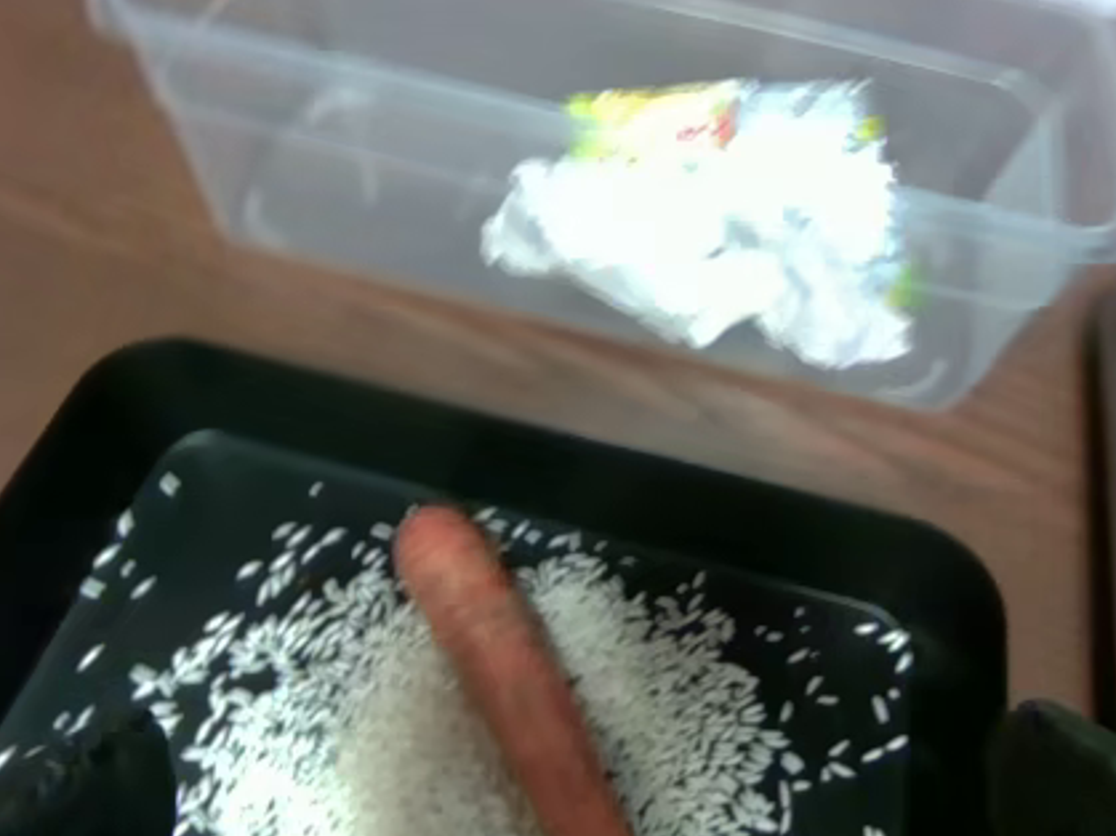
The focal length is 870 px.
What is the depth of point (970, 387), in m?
0.301
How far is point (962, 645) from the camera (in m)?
0.252
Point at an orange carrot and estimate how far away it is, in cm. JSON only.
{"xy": [512, 712], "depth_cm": 22.5}
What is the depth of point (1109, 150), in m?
0.270
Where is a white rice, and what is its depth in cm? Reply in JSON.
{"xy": [360, 768], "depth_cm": 23.4}
